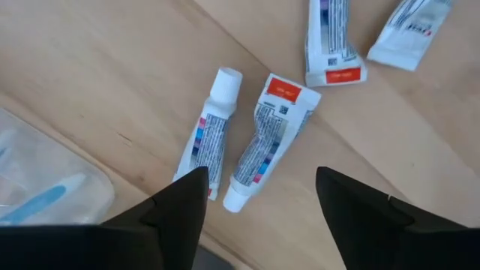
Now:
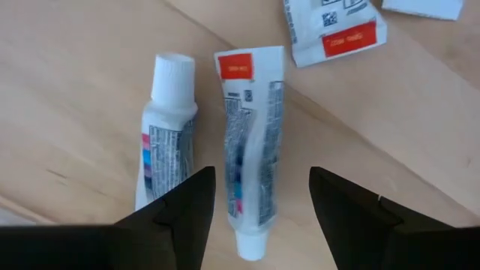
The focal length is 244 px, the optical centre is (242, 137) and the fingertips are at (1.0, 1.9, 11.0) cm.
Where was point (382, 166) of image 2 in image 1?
[353, 159]
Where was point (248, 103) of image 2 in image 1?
[281, 114]
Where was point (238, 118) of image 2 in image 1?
[269, 122]
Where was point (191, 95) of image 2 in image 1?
[236, 97]
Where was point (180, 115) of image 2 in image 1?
[229, 109]
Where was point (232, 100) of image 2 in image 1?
[266, 107]
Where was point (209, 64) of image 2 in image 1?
[247, 75]
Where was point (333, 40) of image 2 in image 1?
[333, 74]
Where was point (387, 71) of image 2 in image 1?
[365, 98]
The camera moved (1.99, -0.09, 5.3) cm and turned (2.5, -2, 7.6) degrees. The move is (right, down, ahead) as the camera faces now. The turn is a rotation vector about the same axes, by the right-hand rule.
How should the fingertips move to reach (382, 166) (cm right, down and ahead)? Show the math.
In image 1: (353, 159)
Lens distortion: small
Corrected for the turn = (353, 159) rotated by (-2.5, 2, -7.6) degrees = (367, 154)
Shift in x = 367 − 382 = -15 px
Pixels from centre = 367 − 242 = 125 px
Depth = (focal length × move right − pixels from centre × move ahead) ÷ shift = (244 × 1.99 − 125 × 5.3) ÷ (-15) = (485.56 − 662.5) ÷ (-15) = -176.94 ÷ (-15) = 11.8 cm
Right of the camera = (x − centre x) × depth ÷ focal length = (382 − 242) × 11.8 ÷ 244 = 6.8 cm
Down from the camera = (y − centre y) × depth ÷ focal length = (166 − 137) × 11.8 ÷ 244 = 1.4 cm
Offset = (right, down, depth) − fingertips = (6.8, 1.4, 11.8) − (1.0, 1.9, 11.0) = (5.8, -0.5, 0.8) cm
Would the fingertips close on that exact spot? no
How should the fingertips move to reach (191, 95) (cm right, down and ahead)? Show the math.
In image 1: (236, 97)
Lens distortion: small
Corrected for the turn = (236, 97) rotated by (-2.5, 2, -7.6) degrees = (240, 108)
Shift in x = 240 − 191 = 49 px
Pixels from centre = 240 − 242 = -2 px
Depth = (focal length × move right − pixels from centre × move ahead) ÷ shift = (244 × 1.99 − (-2) × 5.3) ÷ 49 = (485.56 − (-10.6)) ÷ 49 = 496.16 ÷ 49 = 10.1 cm
Right of the camera = (x − centre x) × depth ÷ focal length = (191 − 242) × 10.1 ÷ 244 = -2.1 cm
Down from the camera = (y − centre y) × depth ÷ focal length = (95 − 137) × 10.1 ÷ 244 = -1.7 cm
Offset = (right, down, depth) − fingertips = (-2.1, -1.7, 10.1) − (1.0, 1.9, 11.0) = (-3.1, -3.6, -0.9) cm
Would the fingertips close on that exact spot? no
